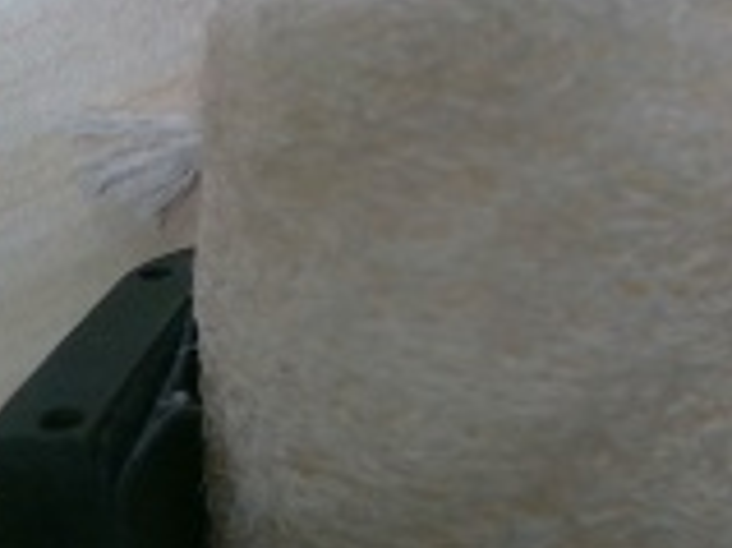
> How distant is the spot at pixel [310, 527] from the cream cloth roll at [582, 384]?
About 0.021 m
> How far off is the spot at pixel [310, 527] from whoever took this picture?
About 0.070 m
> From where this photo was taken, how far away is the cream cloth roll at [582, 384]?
About 0.063 m
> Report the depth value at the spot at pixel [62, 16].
About 0.114 m
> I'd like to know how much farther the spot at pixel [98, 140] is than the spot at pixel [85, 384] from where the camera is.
About 0.042 m
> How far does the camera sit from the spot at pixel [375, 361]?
About 0.066 m
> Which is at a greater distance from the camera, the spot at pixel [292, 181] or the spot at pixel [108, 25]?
The spot at pixel [108, 25]
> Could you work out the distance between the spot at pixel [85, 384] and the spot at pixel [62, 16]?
About 0.054 m
